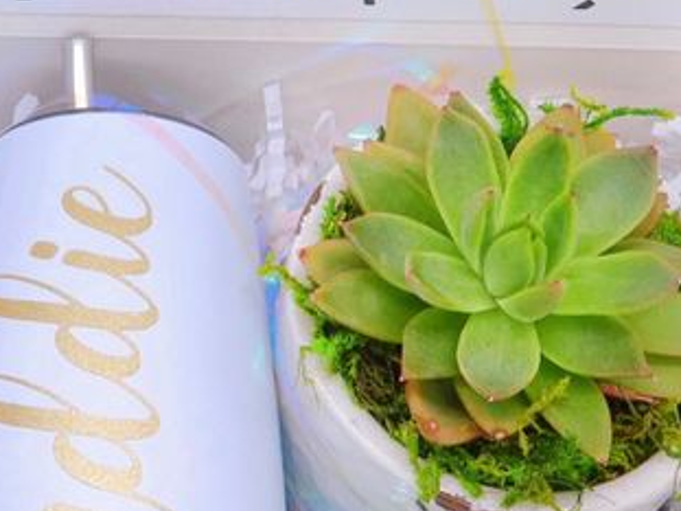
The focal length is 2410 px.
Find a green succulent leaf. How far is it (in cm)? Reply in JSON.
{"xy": [460, 167], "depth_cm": 41.2}
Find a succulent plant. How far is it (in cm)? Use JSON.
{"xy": [515, 275], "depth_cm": 40.5}
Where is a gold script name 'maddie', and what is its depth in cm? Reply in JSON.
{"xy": [99, 435], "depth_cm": 42.4}
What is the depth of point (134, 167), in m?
0.452
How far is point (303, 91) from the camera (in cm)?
49.8
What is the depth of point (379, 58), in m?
0.491
